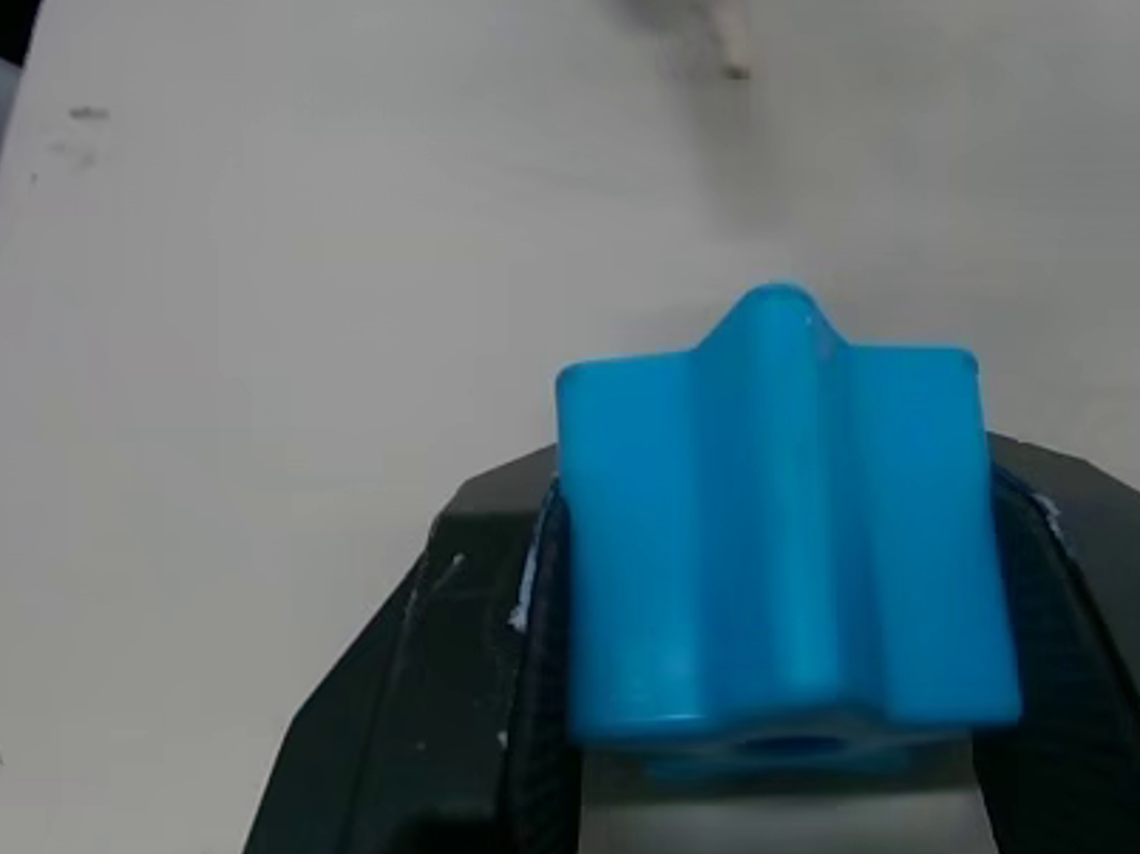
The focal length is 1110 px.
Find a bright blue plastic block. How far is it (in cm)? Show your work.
Pixel: (772, 483)
Opposite edges: (773, 288), (799, 761)
Size in the image = sqrt((799 - 773)^2 + (761 - 288)^2) = 474 px
Actual size ≈ 3.4 cm
Distance = focal length * actual size / size in the image = 1110 * 3.4 / 474 = 8.0 cm
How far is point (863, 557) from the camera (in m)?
0.075
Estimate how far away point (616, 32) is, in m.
0.132
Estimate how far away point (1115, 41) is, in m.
0.128
